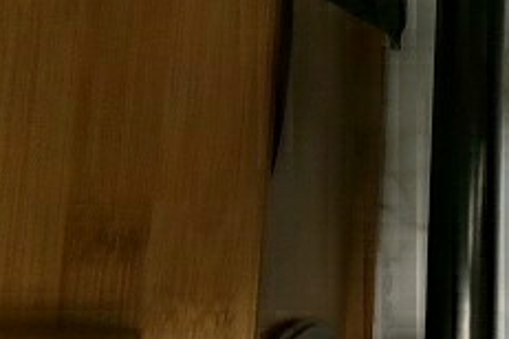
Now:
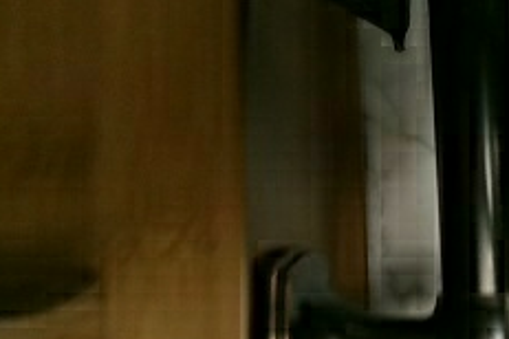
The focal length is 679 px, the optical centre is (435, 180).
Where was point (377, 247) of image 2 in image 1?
[382, 323]
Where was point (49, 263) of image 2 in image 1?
[103, 324]
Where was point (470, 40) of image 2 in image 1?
[463, 161]
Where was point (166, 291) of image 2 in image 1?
out of view
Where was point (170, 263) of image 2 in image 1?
[196, 333]
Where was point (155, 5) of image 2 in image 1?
[208, 129]
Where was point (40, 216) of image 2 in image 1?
[101, 286]
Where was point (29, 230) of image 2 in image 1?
[91, 296]
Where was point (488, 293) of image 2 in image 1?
out of view
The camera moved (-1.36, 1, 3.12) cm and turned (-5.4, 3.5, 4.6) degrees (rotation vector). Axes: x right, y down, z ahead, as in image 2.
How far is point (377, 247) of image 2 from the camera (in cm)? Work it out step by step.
Same point in image 1: (382, 323)
Lens distortion: small
With the camera's turn undone = (382, 323) rotated by (5.4, -3.5, -4.6) degrees = (350, 263)
Shift in x = 350 - 377 = -27 px
Pixels from centre = 350 - 435 = -85 px
Depth = (focal length * move right - pixels from centre * move ahead) / shift = (679 * (-1.36) - (-85) * 3.12) / (-27) = (-923.44 - (-265.2)) / (-27) = -658.24 / (-27) = 24.4 cm
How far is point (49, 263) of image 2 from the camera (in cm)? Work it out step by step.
Same point in image 1: (103, 324)
Lens distortion: small
With the camera's turn undone = (103, 324) rotated by (5.4, -3.5, -4.6) degrees = (67, 290)
Shift in y = 290 - 263 = 27 px
Pixels from centre = 290 - 180 = 110 px
Depth = (focal length * move down - pixels from centre * move ahead) / shift = (679 * 1 - 110 * 3.12) / 27 = (679 - 343.2) / 27 = 335.8 / 27 = 12.4 cm
